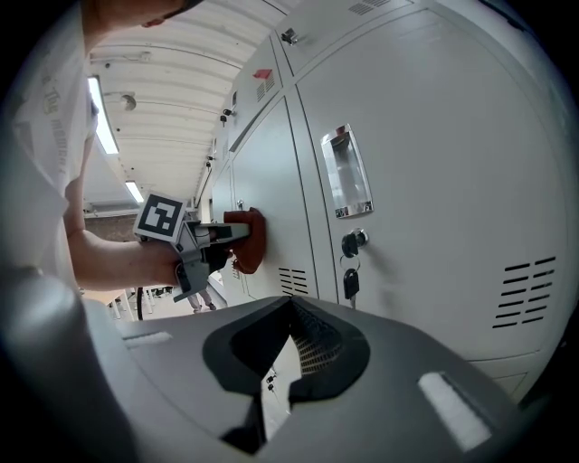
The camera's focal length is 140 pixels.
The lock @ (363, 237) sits 13.0 centimeters from the camera.
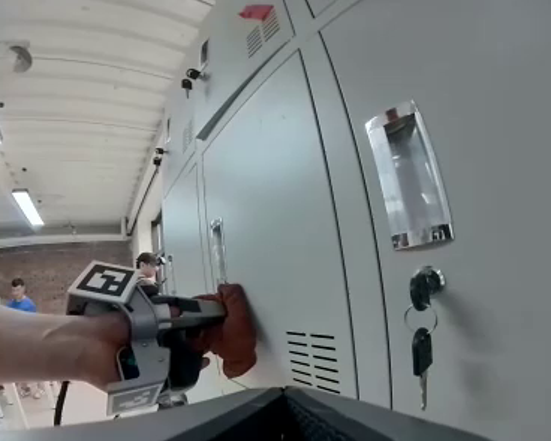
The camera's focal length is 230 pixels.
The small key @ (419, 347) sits 9.6 centimeters from the camera.
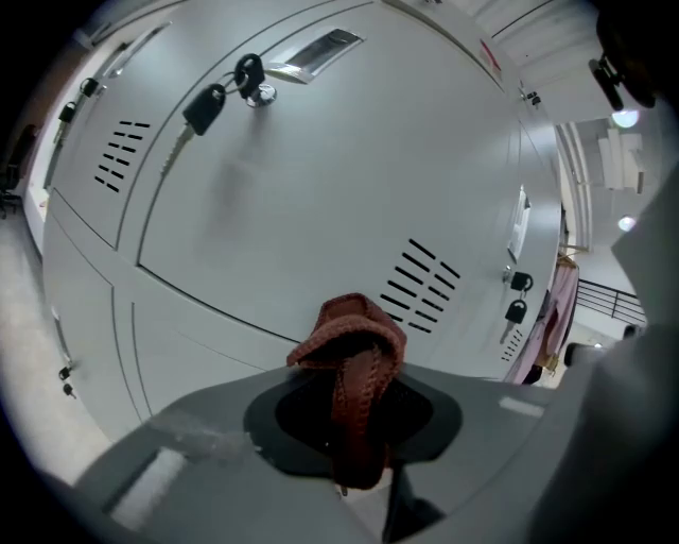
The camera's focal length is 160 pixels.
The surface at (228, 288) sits 9.0 centimeters from the camera.
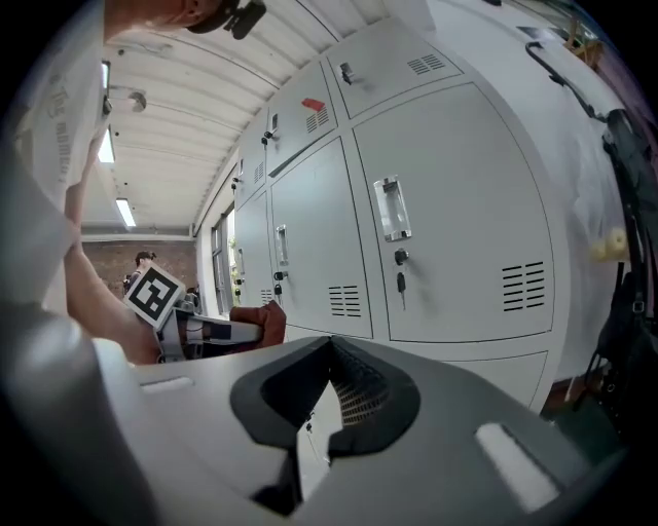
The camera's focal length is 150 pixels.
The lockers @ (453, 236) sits 18.1 centimeters from the camera.
